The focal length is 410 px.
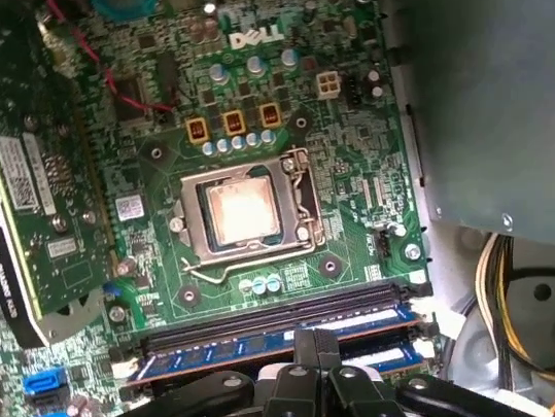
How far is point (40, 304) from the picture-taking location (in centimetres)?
14.1

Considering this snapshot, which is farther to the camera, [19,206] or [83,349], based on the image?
[83,349]

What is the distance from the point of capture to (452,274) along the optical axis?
0.22 meters

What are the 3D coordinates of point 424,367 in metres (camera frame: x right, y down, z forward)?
(0.079, 0.085, 0.215)

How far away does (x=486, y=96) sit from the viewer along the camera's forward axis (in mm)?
143

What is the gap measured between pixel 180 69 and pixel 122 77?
3.0cm

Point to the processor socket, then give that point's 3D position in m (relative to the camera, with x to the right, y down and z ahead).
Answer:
(244,210), at (-0.016, 0.001, 0.204)

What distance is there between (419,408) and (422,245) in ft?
0.40

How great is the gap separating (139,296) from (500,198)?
17.4 cm

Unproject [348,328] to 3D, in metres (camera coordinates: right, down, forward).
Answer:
(0.032, 0.055, 0.183)

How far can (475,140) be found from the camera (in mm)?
157

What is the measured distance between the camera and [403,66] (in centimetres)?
21.1

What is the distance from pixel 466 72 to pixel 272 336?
0.14m

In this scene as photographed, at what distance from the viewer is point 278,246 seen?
0.20m

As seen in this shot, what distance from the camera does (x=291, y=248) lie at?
0.21 m

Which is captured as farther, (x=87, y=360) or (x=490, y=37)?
(x=87, y=360)

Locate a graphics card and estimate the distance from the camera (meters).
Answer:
(23, 184), 0.146 meters

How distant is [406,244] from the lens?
211 mm
